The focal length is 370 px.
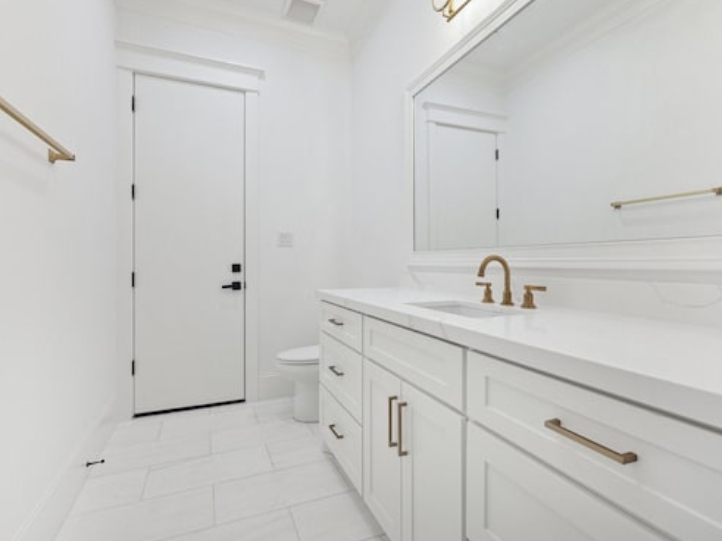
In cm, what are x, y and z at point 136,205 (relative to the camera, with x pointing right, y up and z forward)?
(-147, 43, 235)

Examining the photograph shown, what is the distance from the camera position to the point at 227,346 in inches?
103

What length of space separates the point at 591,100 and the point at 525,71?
1.13ft

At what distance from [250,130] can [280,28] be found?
2.63 feet

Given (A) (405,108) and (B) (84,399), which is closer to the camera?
(B) (84,399)

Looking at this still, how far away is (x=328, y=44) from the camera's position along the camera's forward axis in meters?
2.82

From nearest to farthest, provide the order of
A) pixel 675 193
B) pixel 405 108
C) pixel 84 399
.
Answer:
pixel 675 193 → pixel 84 399 → pixel 405 108

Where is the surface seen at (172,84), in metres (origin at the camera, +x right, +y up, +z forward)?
(-1.27, 1.26, 2.42)

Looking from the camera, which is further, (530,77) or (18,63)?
(530,77)

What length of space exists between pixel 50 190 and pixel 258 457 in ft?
5.01

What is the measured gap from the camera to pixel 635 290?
1087 millimetres

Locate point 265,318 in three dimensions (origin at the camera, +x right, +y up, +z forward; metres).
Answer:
(-0.71, -0.35, 2.71)

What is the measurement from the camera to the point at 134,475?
176 centimetres

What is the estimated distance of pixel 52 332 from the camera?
4.45 ft

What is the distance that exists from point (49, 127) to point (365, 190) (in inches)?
71.4

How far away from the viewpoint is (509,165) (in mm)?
1569

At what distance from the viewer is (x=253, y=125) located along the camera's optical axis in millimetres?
2625

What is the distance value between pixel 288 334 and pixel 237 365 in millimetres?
417

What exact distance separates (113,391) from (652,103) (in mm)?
2903

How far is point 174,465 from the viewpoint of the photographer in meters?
1.85

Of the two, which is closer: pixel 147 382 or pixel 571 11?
pixel 571 11

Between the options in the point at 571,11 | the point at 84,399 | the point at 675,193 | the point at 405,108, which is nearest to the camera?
the point at 675,193

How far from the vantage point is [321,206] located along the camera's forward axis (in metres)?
2.86
